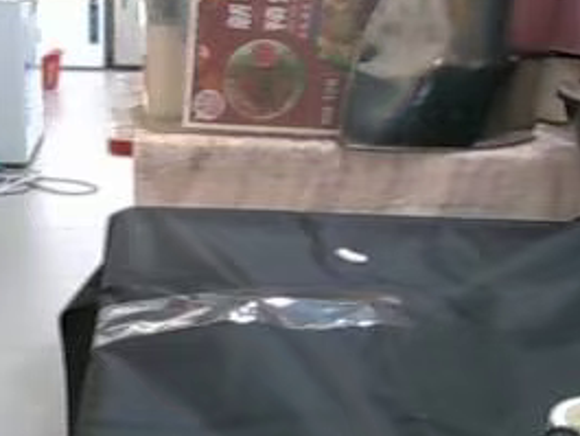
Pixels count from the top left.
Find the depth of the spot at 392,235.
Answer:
625 mm
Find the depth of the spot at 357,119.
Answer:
933 mm
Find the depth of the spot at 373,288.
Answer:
510 mm
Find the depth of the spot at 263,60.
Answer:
932 mm
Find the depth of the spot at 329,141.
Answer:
950 mm
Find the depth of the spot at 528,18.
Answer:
1008 mm
